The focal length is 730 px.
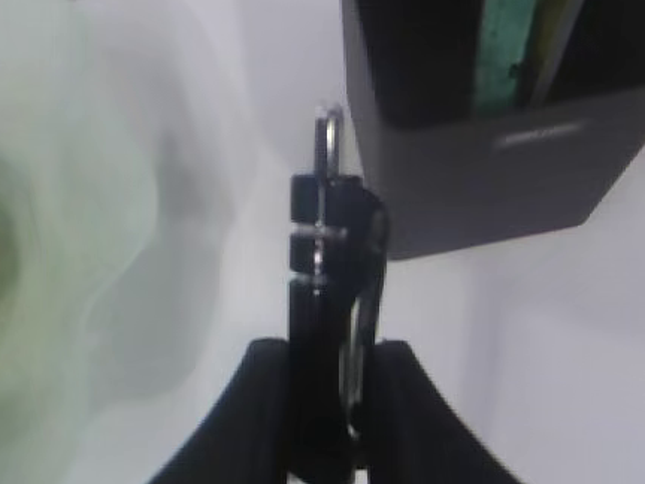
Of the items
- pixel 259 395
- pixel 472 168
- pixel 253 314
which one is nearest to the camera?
pixel 259 395

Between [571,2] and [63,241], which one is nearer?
[571,2]

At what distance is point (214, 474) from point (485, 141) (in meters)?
0.12

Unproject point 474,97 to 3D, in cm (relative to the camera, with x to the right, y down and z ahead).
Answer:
(5.0, -4.7, 23.9)

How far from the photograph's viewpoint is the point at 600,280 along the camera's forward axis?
254mm

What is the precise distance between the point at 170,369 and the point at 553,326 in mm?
131

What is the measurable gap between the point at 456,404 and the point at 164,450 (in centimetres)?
9.8

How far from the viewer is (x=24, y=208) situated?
276mm

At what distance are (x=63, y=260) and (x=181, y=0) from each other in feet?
0.39

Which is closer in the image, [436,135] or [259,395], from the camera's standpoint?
[259,395]

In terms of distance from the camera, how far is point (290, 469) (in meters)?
0.11

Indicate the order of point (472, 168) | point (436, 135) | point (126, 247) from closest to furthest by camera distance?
point (436, 135) < point (472, 168) < point (126, 247)

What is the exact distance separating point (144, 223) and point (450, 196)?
90 mm

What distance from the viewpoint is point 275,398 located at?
0.324ft

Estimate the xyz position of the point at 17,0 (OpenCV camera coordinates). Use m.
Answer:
(-0.103, -0.082, 0.245)

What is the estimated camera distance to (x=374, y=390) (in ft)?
0.34

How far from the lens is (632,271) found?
0.834 feet

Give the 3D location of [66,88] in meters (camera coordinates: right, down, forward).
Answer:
(-0.086, -0.051, 0.245)

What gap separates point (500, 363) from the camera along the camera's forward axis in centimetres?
24.8

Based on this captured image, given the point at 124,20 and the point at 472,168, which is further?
the point at 124,20

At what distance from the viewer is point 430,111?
0.25 metres

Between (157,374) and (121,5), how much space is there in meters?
0.15

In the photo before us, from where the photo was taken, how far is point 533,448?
0.786 feet
